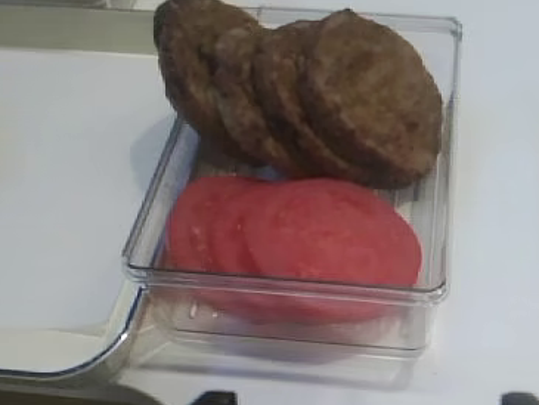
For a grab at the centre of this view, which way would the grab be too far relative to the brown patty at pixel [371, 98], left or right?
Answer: left
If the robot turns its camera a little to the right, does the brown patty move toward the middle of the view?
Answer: yes
